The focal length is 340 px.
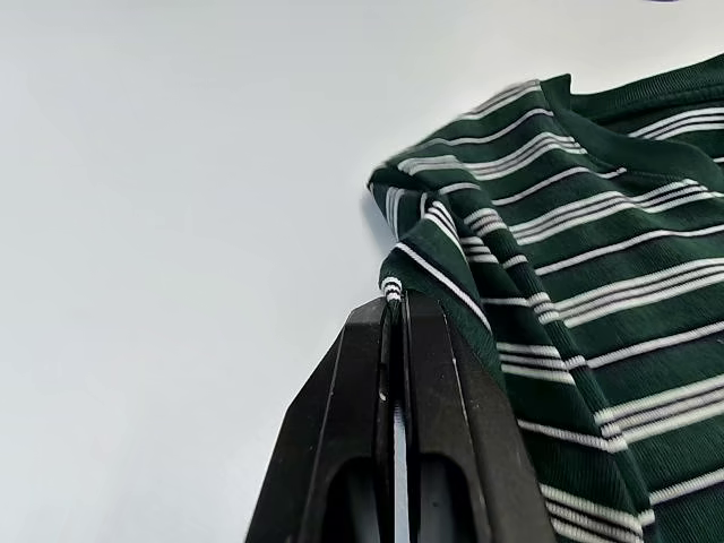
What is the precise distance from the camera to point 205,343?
0.481ft

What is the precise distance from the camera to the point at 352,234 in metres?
0.16

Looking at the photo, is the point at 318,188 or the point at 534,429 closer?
the point at 534,429

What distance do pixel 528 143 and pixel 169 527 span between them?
0.21 meters

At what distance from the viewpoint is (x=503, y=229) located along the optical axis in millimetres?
133

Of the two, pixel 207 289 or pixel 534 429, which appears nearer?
pixel 534 429

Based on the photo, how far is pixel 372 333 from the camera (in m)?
0.07

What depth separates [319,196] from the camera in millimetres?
173

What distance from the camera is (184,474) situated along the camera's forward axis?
0.13m

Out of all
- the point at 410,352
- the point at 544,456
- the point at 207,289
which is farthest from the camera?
the point at 207,289

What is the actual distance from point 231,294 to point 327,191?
2.73 inches

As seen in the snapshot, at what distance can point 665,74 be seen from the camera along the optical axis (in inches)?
6.59

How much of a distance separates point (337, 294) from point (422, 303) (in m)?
0.07

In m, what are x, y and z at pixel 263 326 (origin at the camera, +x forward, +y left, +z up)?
(0.147, 0.048, -0.016)

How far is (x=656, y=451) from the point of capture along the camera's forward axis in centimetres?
10.2

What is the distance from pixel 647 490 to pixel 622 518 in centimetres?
1.8

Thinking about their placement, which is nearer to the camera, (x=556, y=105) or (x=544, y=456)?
(x=544, y=456)

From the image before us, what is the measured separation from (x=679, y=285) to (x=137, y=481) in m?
0.21

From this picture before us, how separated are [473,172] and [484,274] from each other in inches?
2.37

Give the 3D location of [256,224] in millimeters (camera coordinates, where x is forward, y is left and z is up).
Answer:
(169, 59, 32)

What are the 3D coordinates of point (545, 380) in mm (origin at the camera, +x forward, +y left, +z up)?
(108, -54, -28)

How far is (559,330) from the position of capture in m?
0.12

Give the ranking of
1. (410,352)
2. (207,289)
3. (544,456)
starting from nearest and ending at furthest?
(410,352)
(544,456)
(207,289)
